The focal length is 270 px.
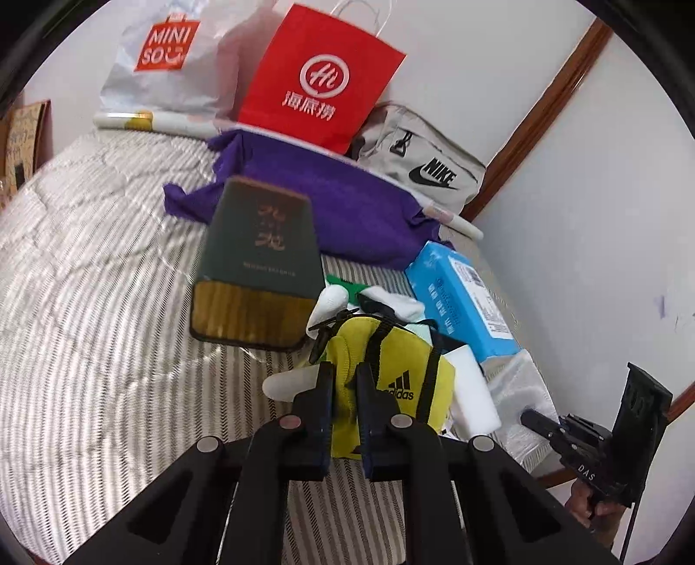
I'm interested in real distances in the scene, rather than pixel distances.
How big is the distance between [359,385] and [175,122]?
17.09 inches

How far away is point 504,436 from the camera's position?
0.695 feet

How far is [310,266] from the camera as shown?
0.16m

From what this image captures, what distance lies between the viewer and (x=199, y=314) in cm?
14.1

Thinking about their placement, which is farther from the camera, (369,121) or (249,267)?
(369,121)

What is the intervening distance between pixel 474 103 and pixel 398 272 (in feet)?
1.97

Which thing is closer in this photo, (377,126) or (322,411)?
(322,411)

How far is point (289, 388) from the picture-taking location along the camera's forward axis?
13.8 centimetres

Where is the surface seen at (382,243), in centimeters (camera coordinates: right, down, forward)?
(4.3, -6.5, 29.1)

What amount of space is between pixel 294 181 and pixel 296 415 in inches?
13.49

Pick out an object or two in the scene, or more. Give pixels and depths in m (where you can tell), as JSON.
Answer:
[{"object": "Miniso bag", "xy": [169, 57]}, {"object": "grey Nike pouch", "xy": [425, 170], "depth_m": 0.499}, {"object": "purple cloth", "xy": [347, 204], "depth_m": 0.378}, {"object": "red paper bag", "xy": [321, 78], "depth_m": 0.340}, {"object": "dark green box", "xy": [260, 265], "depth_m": 0.142}]

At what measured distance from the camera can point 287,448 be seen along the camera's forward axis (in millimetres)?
69

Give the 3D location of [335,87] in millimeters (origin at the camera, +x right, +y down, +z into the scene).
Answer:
(-13, -377, 359)

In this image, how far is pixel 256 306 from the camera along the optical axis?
0.14 metres

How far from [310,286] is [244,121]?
421mm

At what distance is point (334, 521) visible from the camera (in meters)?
0.13

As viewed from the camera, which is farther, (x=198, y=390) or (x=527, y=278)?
(x=527, y=278)

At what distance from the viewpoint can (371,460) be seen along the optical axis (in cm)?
6.7
